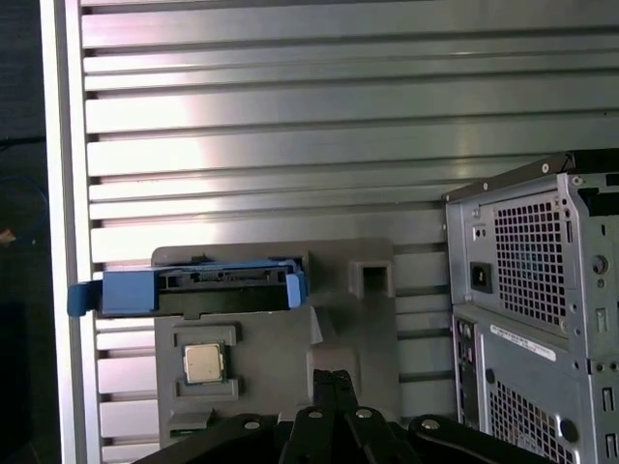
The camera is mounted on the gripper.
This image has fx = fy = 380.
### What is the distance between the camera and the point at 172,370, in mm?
336

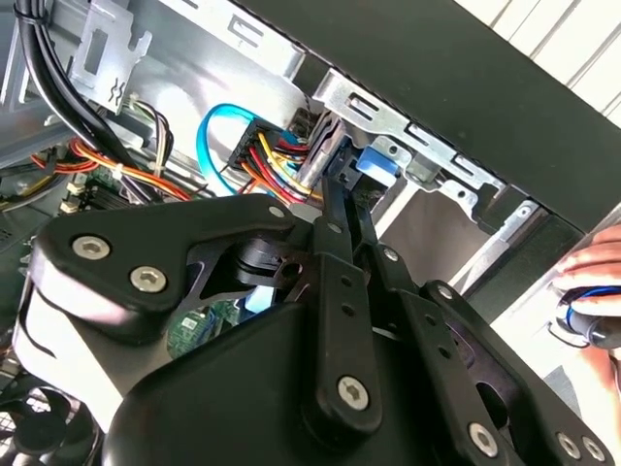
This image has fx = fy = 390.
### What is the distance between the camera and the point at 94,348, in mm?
65

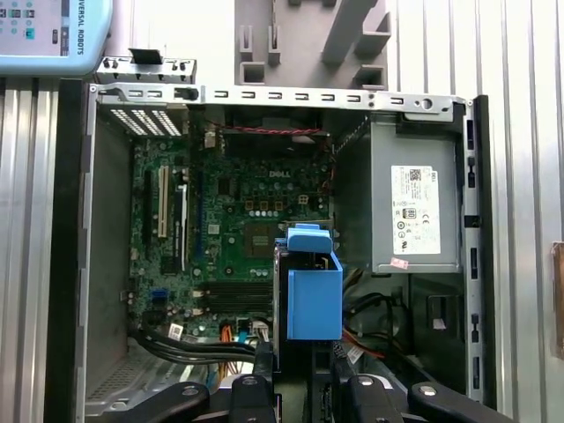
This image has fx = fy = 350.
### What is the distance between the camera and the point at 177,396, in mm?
99

